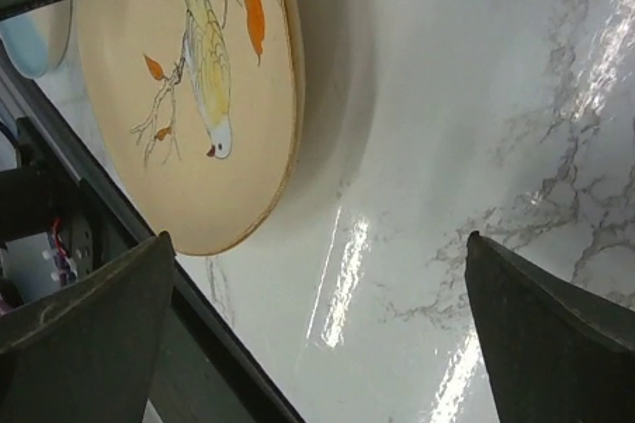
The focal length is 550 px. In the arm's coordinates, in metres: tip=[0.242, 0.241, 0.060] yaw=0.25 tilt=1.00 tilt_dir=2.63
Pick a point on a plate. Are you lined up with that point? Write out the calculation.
Plate: pixel (186, 23)
Spot straight below the gripper: (430, 211)
Offset right in the image ≈ -0.137 m
Offset up in the image ≈ 0.062 m
Image right, in the arm's axes = (cos(yaw), sin(yaw)) = (cos(0.25), sin(0.25)) = (0.969, 0.247)
Image up, in the arm's axes = (-sin(yaw), cos(yaw)) = (-0.247, 0.969)
Move = offset right × image right + offset up × image up = -0.137 × (0.969, 0.247) + 0.062 × (-0.247, 0.969) = (-0.148, 0.026) m
Target = tip + move = (0.242, 0.241) + (-0.148, 0.026) = (0.094, 0.267) m
Distance to move = √((-0.148)² + 0.026²) = 0.150 m
Lined up (within 0.02 m)? 0.150 ≥ 0.02, so no
